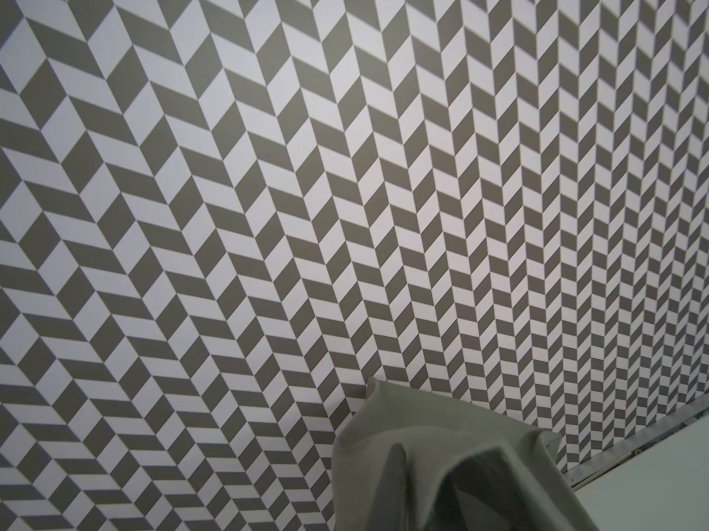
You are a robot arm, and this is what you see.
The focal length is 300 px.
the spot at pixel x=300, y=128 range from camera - 0.26 metres
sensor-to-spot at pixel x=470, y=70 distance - 0.27 metres
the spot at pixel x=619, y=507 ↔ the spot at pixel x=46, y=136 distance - 0.74 metres
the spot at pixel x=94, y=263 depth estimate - 0.27 metres
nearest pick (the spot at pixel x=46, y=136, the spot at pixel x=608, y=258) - The spot at pixel x=46, y=136
